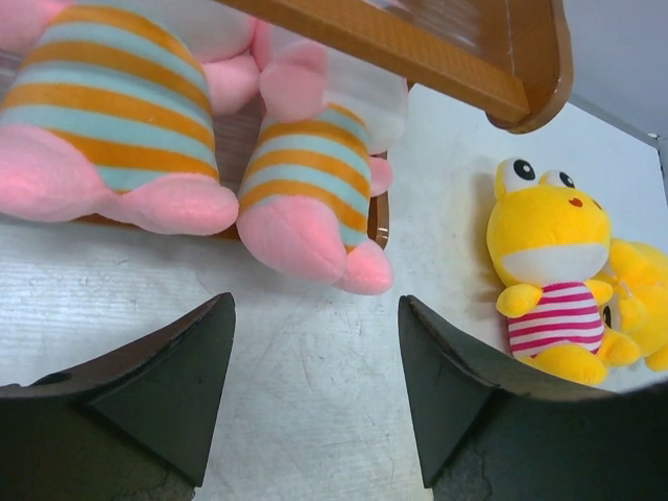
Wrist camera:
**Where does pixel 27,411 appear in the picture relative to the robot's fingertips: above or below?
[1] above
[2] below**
2

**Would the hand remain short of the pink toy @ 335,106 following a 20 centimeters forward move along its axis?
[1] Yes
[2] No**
2

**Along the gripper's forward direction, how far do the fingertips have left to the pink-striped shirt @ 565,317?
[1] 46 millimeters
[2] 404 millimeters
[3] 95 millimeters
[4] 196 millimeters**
3

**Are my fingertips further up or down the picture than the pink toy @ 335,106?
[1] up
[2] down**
2

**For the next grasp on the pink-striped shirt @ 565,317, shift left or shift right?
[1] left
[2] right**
2

